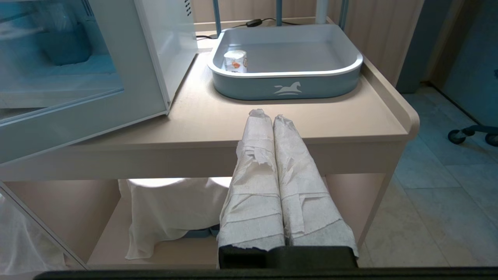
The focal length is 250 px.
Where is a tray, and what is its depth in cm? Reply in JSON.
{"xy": [305, 58], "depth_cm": 70.1}
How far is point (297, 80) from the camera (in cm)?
50.7
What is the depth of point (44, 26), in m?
0.580
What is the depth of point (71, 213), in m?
0.740
